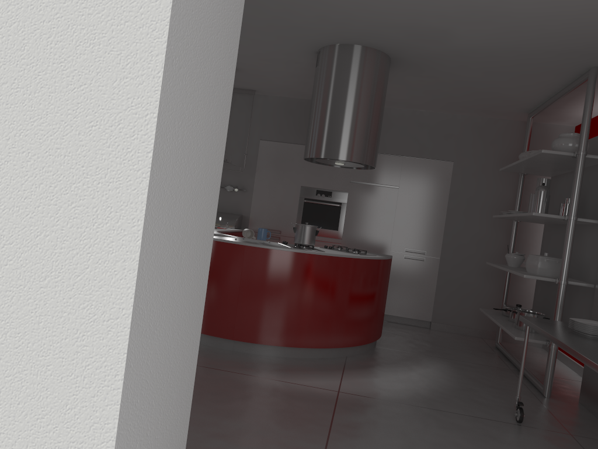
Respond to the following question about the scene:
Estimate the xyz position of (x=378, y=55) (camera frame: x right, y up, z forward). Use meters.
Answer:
(0.66, 1.40, 4.30)

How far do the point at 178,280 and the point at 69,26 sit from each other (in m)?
0.39

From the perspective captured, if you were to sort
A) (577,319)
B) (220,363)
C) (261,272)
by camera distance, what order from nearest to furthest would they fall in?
(577,319), (220,363), (261,272)

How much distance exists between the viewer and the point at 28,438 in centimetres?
69

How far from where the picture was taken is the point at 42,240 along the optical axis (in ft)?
2.26

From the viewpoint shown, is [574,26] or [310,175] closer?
[574,26]

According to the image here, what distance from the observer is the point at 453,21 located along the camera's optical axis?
352 centimetres

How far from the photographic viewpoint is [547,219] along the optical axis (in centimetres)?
452

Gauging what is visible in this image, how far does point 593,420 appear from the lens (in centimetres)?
367

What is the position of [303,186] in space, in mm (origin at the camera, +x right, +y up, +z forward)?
(62, 472, 6487)

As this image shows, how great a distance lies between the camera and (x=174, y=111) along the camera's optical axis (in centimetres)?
72

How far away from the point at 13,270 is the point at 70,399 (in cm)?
19

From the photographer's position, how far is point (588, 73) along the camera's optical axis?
4055 mm

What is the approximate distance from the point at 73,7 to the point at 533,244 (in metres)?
6.22

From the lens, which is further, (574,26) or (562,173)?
(562,173)

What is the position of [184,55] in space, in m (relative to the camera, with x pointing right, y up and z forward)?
(-0.16, 0.24, 0.72)

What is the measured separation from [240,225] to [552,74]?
384cm

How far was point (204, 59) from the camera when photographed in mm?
800

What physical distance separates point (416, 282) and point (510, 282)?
1.07 meters

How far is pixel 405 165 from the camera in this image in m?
6.30

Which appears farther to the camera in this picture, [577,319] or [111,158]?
[577,319]

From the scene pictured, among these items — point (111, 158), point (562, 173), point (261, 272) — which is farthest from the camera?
point (562, 173)

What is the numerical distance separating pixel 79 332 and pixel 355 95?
3841 millimetres
